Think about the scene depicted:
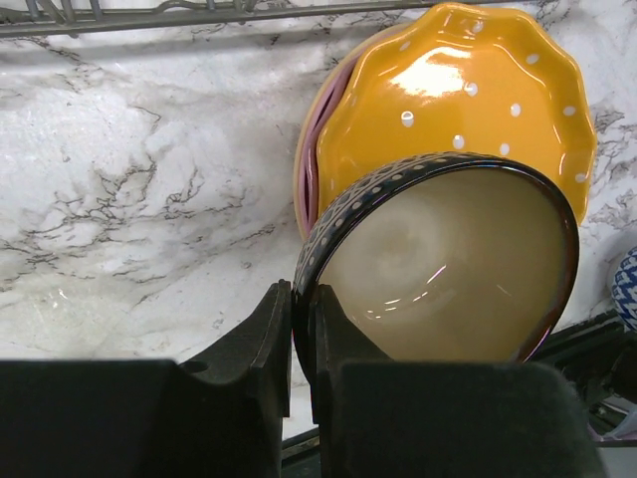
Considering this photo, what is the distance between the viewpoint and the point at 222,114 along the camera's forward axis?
235 millimetres

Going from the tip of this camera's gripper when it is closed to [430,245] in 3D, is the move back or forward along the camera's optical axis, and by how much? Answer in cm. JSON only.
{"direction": "forward", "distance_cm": 3.3}

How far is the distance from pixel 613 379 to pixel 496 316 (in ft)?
1.266

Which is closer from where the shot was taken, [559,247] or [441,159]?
[441,159]

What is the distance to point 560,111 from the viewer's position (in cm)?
25.4

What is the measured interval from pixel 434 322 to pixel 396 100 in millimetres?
126

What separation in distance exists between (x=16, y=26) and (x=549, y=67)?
0.296 meters

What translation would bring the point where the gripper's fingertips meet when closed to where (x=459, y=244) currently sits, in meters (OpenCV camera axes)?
(0.069, -0.019, 0.029)

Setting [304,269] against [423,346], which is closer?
[304,269]

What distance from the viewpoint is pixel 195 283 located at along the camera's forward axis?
0.253 m

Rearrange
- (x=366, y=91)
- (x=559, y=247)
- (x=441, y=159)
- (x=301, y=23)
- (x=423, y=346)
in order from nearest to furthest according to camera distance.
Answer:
(x=441, y=159)
(x=559, y=247)
(x=423, y=346)
(x=366, y=91)
(x=301, y=23)

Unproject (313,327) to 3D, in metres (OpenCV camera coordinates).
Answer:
(-0.002, 0.022, 0.104)

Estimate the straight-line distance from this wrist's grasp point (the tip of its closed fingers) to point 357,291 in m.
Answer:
0.037

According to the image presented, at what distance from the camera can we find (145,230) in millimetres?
234

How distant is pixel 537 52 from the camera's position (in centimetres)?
23.4

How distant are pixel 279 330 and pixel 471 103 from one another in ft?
0.677

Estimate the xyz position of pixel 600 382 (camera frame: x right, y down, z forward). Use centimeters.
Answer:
(32.0, 16.0, 44.3)

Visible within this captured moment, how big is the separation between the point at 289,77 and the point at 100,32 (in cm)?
10.5

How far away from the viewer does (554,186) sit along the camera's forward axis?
0.130 metres

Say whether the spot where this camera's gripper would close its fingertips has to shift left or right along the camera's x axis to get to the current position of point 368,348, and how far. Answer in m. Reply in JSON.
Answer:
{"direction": "right", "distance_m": 0.017}

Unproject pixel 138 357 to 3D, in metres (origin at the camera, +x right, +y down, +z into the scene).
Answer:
(-0.118, 0.073, 0.250)

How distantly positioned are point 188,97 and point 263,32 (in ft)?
0.196

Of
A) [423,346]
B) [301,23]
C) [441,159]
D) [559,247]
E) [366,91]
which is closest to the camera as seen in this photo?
[441,159]

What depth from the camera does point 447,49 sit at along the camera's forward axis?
223 millimetres

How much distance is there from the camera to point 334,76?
0.727 ft

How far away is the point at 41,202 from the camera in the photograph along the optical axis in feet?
0.693

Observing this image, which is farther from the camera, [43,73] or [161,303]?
[161,303]
